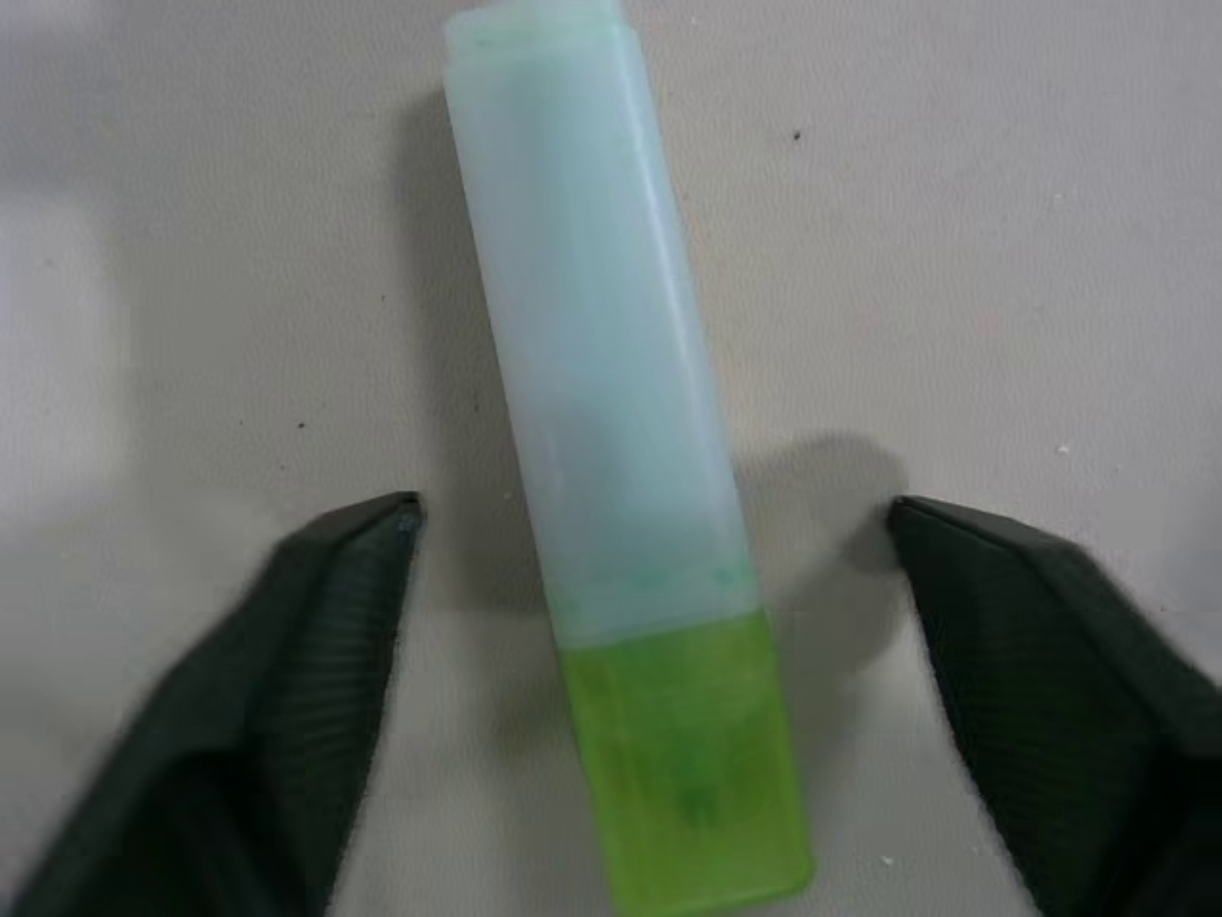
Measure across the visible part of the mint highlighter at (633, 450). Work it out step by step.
Physical size ~ 2.4 cm
Edges: (522, 476), (723, 431)
Size in pixels = sqrt((723 - 522)**2 + (476 - 431)**2) = 206 px
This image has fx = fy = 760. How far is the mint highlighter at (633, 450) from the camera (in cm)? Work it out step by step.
Distance = focal length * physical size / size in pixels = 760 * 2.4 / 206 = 8.9 cm
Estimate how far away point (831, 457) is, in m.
0.101
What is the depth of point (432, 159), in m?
0.098
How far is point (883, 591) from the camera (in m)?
0.101
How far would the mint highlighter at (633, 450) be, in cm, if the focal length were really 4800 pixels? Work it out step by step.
Distance = focal length * physical size / size in pixels = 4800 * 2.4 / 206 = 55.9 cm
